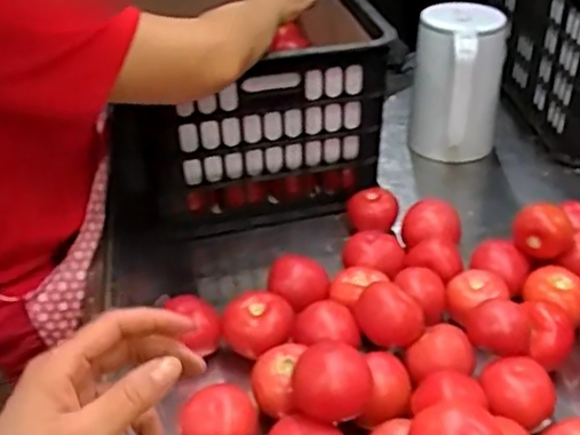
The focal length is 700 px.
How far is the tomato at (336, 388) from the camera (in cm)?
64.1
